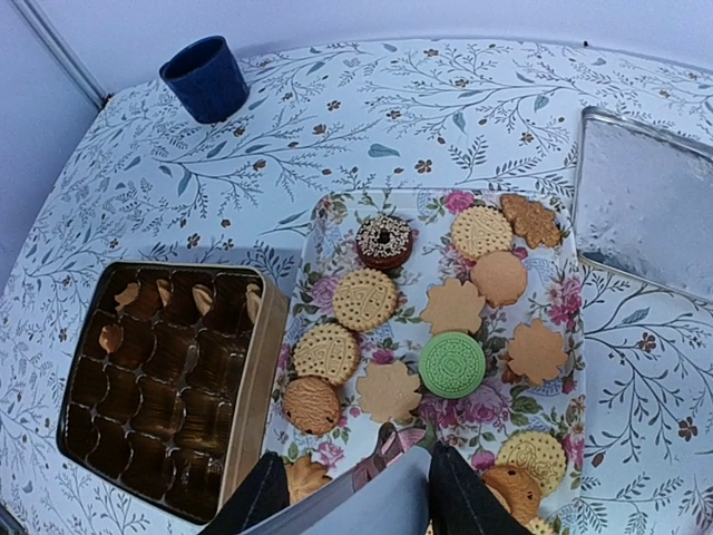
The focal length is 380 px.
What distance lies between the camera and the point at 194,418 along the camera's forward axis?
235 mm

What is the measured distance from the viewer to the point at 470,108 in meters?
0.359

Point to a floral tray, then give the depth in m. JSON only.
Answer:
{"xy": [331, 219], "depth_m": 0.326}

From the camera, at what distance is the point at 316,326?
0.286m

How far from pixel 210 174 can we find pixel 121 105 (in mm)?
358

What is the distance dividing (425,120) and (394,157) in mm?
57

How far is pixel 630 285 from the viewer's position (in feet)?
0.802

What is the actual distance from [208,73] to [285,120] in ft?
0.359

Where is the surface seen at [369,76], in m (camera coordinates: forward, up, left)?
(0.417, 0.226, -0.014)

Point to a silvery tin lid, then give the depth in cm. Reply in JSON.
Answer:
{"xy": [647, 202], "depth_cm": 26.8}

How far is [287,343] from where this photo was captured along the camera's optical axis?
0.271m

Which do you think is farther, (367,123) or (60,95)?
(60,95)

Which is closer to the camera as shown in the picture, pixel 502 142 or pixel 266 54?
pixel 502 142

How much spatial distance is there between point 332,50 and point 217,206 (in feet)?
0.893

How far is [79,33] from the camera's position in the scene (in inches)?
18.77

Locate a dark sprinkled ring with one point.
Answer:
(384, 242)

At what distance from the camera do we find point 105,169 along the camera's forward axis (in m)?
0.468

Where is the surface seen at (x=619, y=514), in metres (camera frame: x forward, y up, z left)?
(0.175, -0.168, -0.178)

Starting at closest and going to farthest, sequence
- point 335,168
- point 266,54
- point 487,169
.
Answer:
point 487,169, point 335,168, point 266,54

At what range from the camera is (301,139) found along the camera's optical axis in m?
0.387
